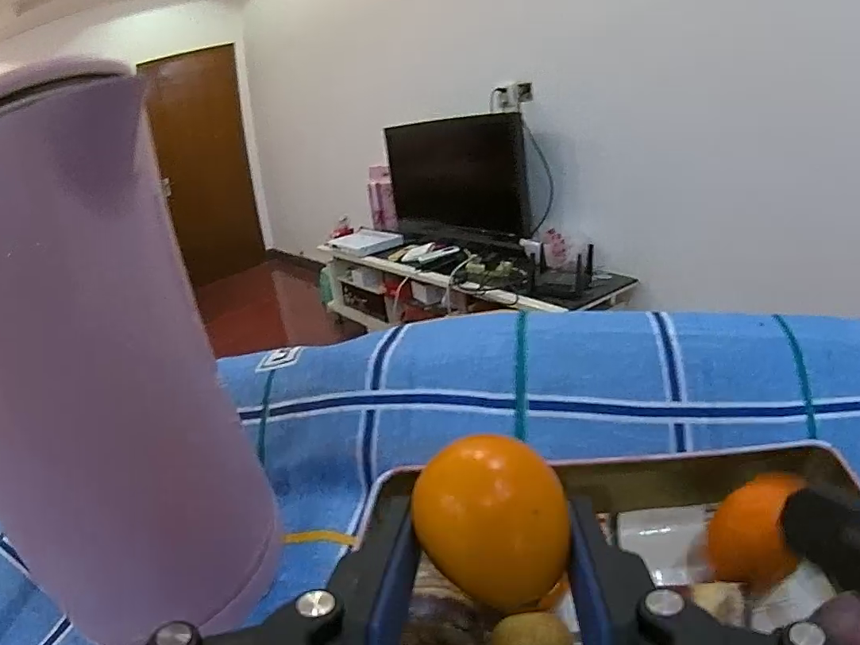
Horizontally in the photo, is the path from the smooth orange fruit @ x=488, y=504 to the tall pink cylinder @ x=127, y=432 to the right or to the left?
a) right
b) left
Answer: b
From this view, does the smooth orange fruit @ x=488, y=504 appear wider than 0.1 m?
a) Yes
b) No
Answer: b
